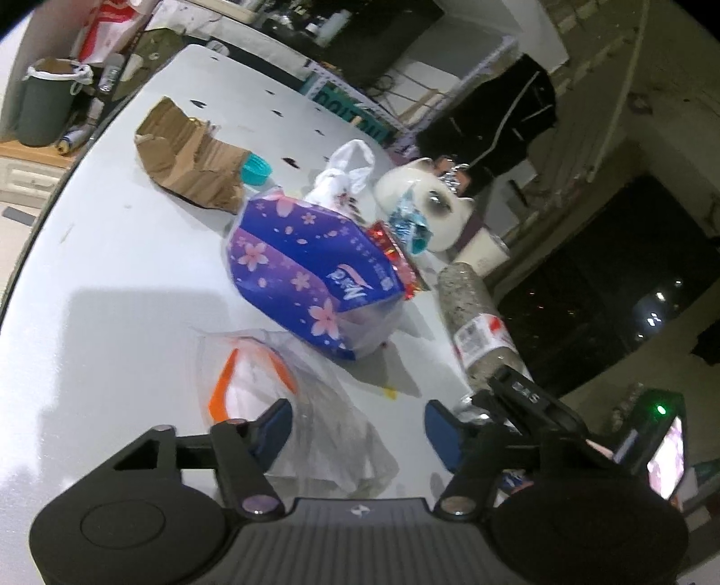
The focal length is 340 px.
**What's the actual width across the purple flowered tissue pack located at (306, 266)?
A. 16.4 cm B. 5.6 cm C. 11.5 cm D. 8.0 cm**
D. 8.0 cm

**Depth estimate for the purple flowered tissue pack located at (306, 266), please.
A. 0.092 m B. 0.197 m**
B. 0.197 m

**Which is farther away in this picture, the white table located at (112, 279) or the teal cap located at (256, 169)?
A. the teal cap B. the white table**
A. the teal cap

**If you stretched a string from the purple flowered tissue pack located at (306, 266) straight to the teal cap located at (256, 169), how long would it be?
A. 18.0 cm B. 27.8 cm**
A. 18.0 cm

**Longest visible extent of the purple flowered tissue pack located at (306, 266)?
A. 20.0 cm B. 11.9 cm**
B. 11.9 cm

